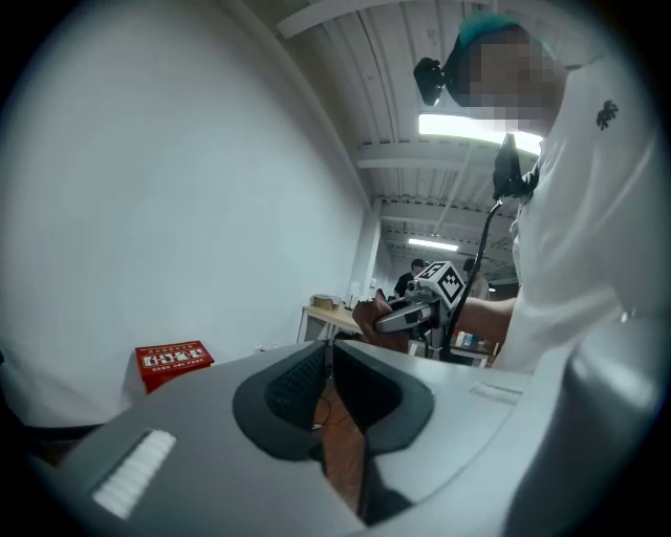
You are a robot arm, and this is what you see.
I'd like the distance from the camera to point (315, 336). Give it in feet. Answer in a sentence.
From the viewpoint of this photo, point (315, 336) is 6 ft away.
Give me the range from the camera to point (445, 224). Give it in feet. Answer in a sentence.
Looking through the camera, point (445, 224) is about 8 ft away.
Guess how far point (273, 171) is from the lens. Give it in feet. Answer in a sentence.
The depth of point (273, 171) is 3 ft.
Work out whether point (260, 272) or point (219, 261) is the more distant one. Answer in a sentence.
As for point (260, 272) and point (219, 261), the farther away is point (260, 272).
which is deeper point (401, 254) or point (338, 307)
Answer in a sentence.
Measured from the camera, the farther of point (401, 254) and point (338, 307) is point (401, 254).
